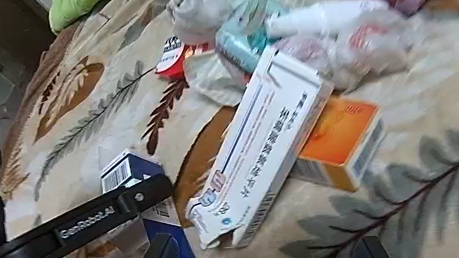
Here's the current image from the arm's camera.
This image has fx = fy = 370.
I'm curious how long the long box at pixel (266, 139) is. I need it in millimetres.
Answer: around 117mm
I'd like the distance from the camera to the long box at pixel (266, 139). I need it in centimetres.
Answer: around 20.5cm
